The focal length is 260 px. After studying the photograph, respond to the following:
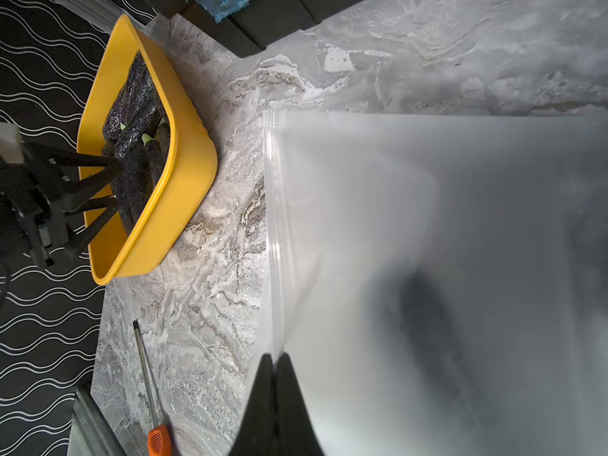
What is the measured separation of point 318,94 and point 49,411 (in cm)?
69.7

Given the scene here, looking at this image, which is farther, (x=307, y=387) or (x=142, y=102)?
(x=142, y=102)

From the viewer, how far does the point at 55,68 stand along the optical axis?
1.430 feet

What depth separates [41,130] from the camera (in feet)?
1.381

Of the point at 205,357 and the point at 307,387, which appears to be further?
the point at 205,357

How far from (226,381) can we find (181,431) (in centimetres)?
10.1

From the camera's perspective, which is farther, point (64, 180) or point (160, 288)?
point (160, 288)

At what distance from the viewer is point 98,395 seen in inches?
16.82

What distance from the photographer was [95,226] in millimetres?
286

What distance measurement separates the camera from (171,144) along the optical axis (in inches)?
9.17

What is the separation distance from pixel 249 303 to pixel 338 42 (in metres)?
0.239

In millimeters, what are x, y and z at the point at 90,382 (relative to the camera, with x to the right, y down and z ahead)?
(-443, 299, 488)

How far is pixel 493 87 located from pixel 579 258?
0.322 feet

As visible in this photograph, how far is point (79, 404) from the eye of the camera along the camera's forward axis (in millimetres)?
459

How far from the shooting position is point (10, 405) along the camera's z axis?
1.303ft

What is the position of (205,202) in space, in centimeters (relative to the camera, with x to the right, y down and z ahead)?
(-12.4, -3.0, 30.8)

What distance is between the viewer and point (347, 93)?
0.710 feet
